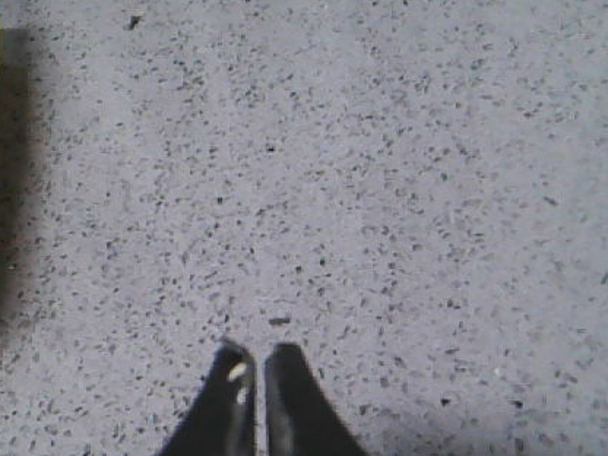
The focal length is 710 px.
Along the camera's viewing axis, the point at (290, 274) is 0.220m out.
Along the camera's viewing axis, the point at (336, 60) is 0.271m out.
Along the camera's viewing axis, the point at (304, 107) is 0.259m out.
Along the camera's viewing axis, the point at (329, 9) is 0.289m out.
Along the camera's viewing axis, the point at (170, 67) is 0.280m out.
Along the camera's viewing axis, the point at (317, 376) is 0.200m out.
